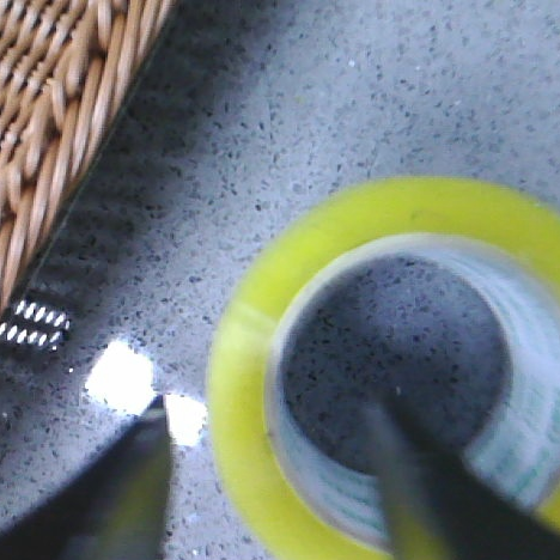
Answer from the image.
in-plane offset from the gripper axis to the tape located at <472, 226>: right by 5.1 cm; up by 3.1 cm
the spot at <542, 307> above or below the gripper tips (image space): above
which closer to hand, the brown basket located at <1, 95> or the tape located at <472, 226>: the tape
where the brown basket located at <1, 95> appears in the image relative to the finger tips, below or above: above
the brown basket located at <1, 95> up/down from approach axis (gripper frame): up by 5.9 cm
